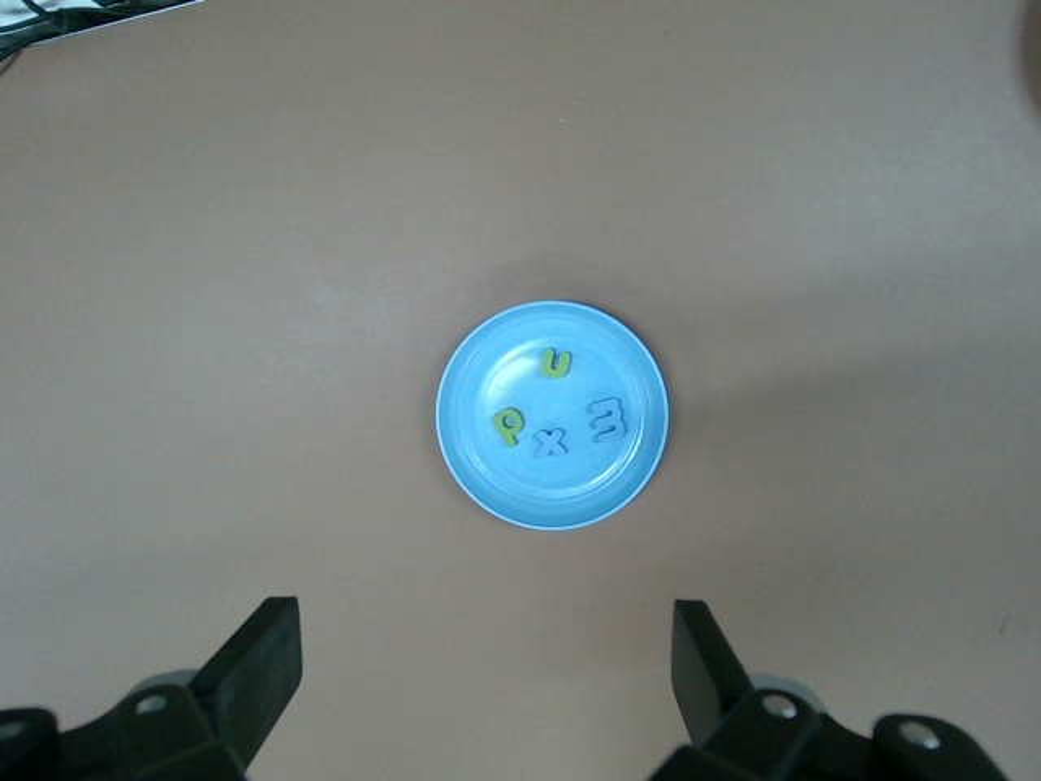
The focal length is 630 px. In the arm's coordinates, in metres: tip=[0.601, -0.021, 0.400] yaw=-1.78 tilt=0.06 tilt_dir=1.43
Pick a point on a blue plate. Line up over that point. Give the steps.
Blue plate: at (550, 397)
Where the gripper would land: (540, 425)
Gap right in the picture ~ 0.009 m
Gap up in the picture ~ 0.024 m
Picture right, in the arm's axes = (cos(yaw), sin(yaw)) = (cos(-1.78), sin(-1.78)) = (-0.208, -0.978)
Picture up, in the arm's axes = (-sin(yaw), cos(yaw)) = (0.978, -0.208)
Move = gap right * picture right + gap up * picture up = 0.009 * (-0.208, -0.978) + 0.024 * (0.978, -0.208) = (0.022, -0.014) m
Target = tip + move = (0.601, -0.021) + (0.022, -0.014) = (0.623, -0.035) m
Length of the move = sqrt(0.022**2 + (-0.014)**2) = 0.026 m
Lined up before the move (within 0.02 m)? 0.026 >= 0.02, so no
